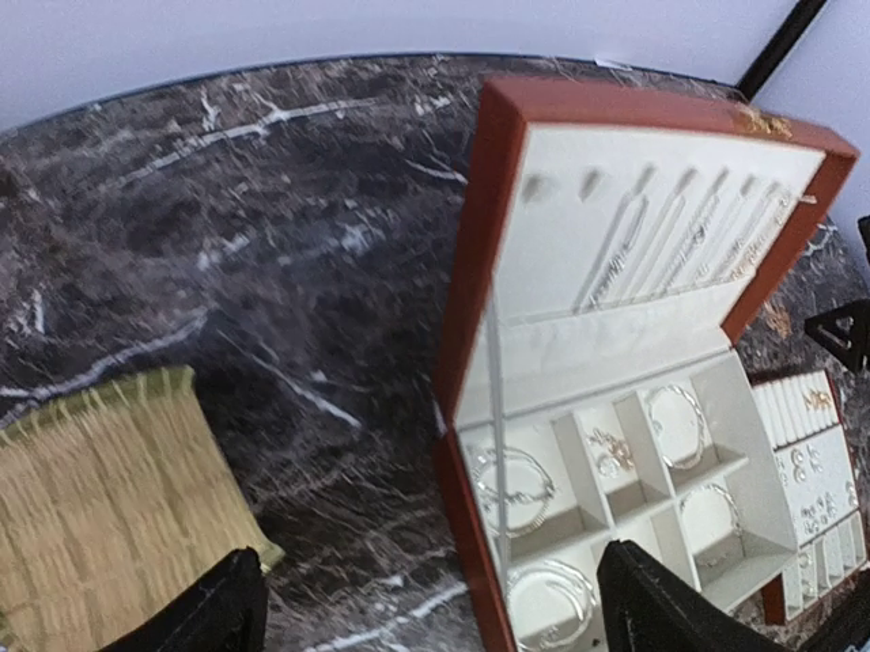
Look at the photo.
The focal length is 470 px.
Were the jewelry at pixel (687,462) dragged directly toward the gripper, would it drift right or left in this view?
left

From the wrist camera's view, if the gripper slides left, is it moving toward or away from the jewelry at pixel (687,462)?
away from

